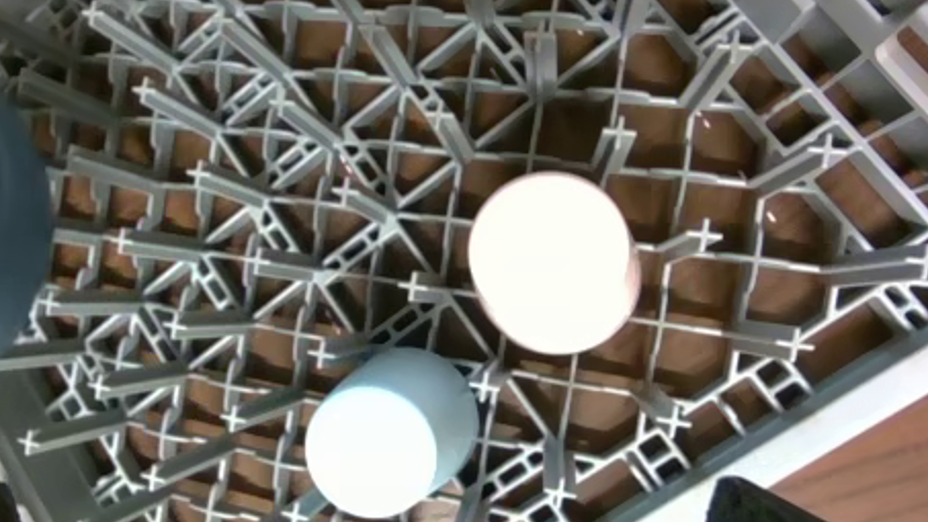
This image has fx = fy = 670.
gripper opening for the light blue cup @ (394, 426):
60 millimetres
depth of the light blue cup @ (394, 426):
274 millimetres
